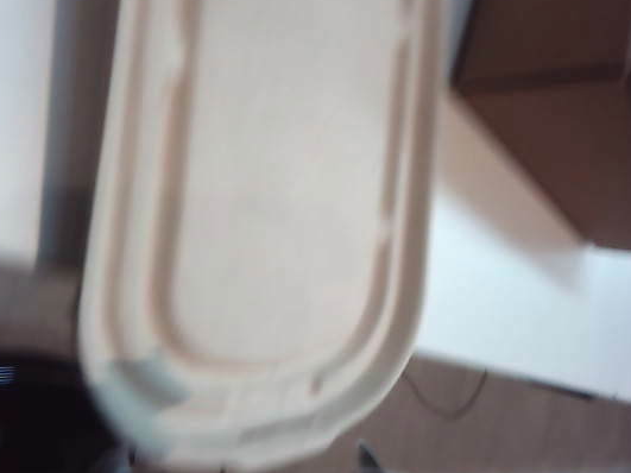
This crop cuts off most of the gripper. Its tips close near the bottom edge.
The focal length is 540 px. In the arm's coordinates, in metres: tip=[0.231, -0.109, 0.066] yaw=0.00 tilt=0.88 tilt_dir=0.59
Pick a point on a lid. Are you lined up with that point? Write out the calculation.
Lid: at (252, 296)
Going straight down, the gripper lands at: (136, 410)
Offset right in the image ≈ 0.037 m
Offset up in the image ≈ 0.021 m
Image right, in the arm's axes = (cos(yaw), sin(yaw)) = (cos(0.00), sin(0.00)) = (1.000, 0.000)
Image up, in the arm's axes = (-sin(yaw), cos(yaw)) = (0.000, 1.000)
Move = offset right × image right + offset up × image up = 0.037 × (1.000, 0.000) + 0.021 × (0.000, 1.000) = (0.037, 0.021) m
Goal = tip + move = (0.231, -0.109) + (0.037, 0.021) = (0.268, -0.088) m
Length of the move = √(0.037² + 0.021²) = 0.043 m
Lined up (within 0.02 m)? 0.043 ≥ 0.02, so no
